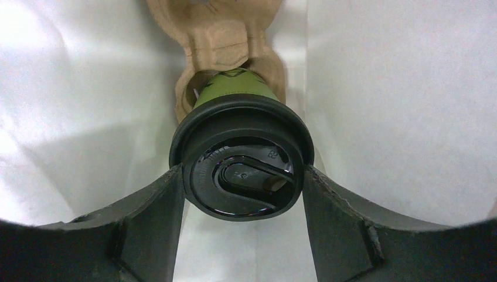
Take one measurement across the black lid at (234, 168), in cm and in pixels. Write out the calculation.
Real size ~ 7.5 cm
Opposite edges: (215, 216), (264, 97)
Size in the image = sqrt((264 - 215)**2 + (216 - 97)**2) = 129 px
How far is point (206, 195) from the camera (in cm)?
14.3
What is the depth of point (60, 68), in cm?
19.3
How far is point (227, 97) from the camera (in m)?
0.134
